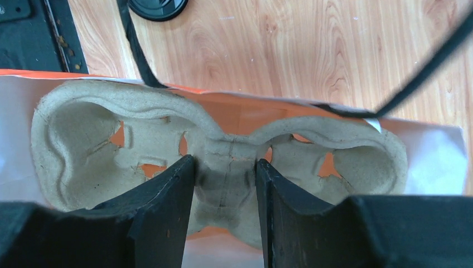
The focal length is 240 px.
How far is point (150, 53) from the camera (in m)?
0.346
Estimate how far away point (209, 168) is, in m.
0.134
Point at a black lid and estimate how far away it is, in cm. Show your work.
Location: (158, 10)
Endpoints: (133, 10), (182, 10)
Size in pixels = 182 - 133 = 49 px
Physical size: about 6.4 cm
Distance = focal length * physical size / size in pixels = 240 * 6.4 / 49 = 31.3 cm
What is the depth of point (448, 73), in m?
0.394
